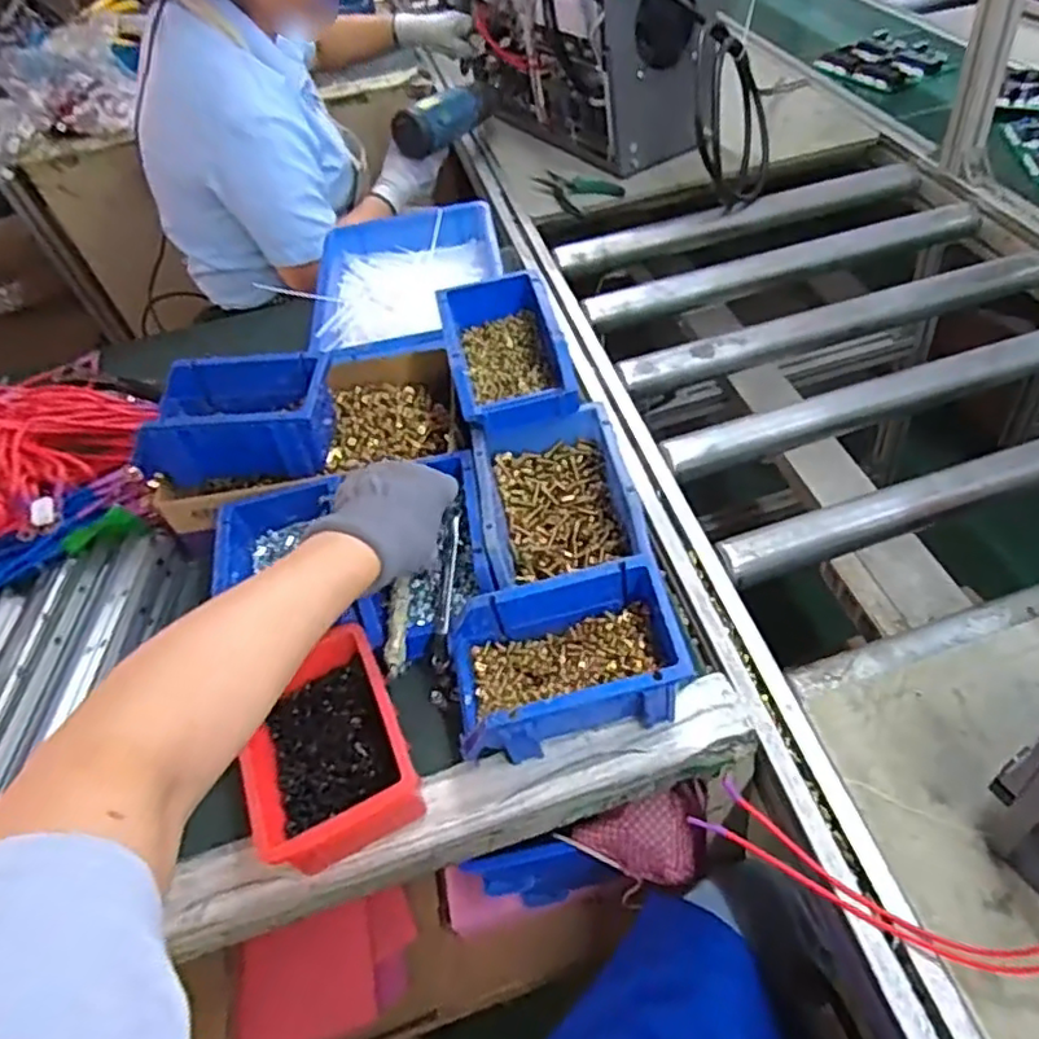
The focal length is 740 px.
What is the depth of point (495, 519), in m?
0.589
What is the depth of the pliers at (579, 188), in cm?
117.8
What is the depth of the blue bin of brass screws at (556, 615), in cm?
53.0
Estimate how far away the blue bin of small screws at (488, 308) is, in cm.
68.0
